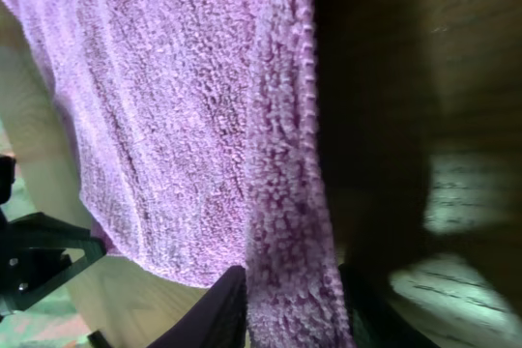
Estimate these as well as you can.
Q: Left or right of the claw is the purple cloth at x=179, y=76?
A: Left
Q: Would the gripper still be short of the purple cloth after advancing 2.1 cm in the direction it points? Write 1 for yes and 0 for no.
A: 1
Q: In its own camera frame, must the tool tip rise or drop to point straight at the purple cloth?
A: Up
